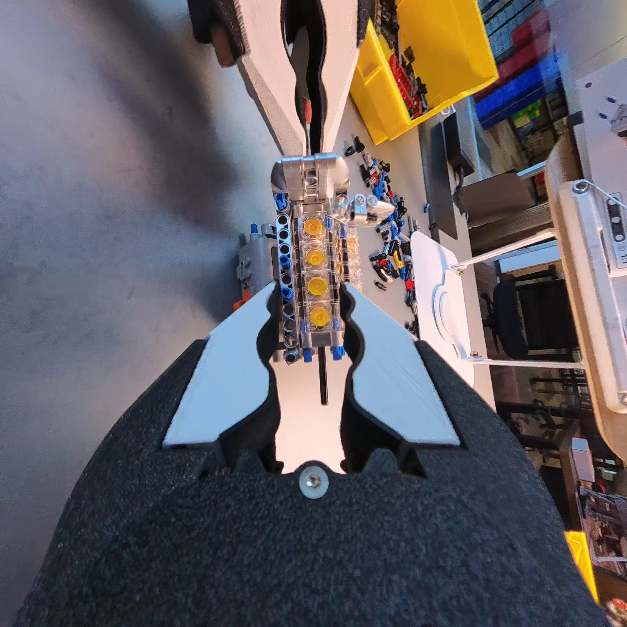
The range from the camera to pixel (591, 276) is 23.3 centimeters.
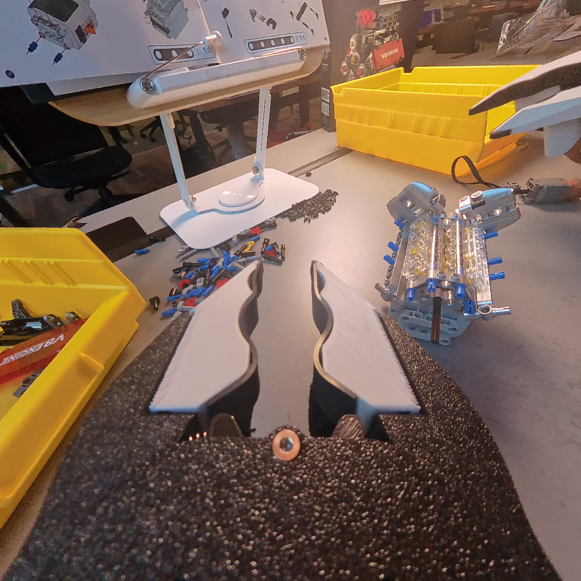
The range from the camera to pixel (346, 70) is 52.2 centimeters.
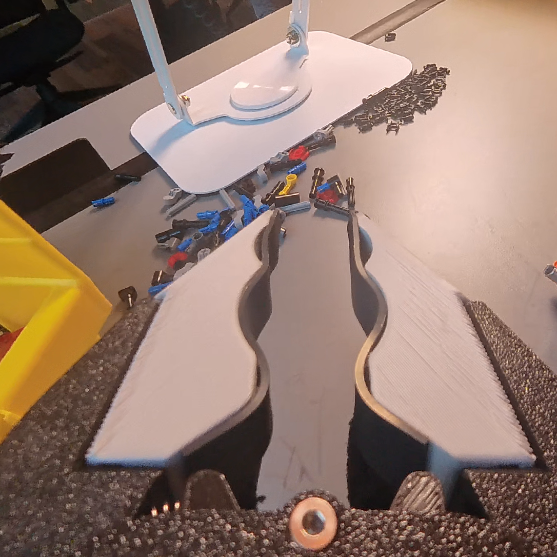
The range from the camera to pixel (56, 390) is 7.9 centimeters.
